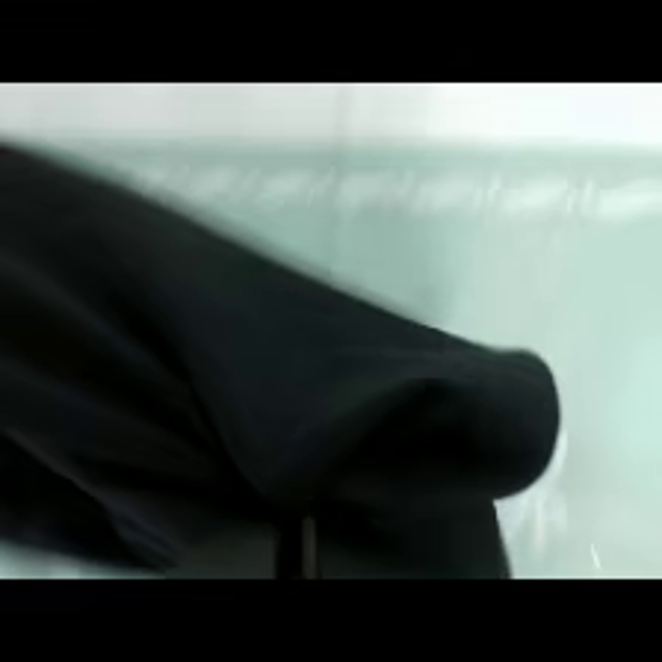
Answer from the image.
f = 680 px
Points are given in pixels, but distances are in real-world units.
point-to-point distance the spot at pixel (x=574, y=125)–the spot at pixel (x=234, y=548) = 0.21 meters
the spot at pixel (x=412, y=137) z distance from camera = 0.28 meters
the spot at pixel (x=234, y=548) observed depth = 0.14 meters
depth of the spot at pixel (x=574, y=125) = 0.26 meters
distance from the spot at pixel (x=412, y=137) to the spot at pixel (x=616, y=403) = 0.13 meters
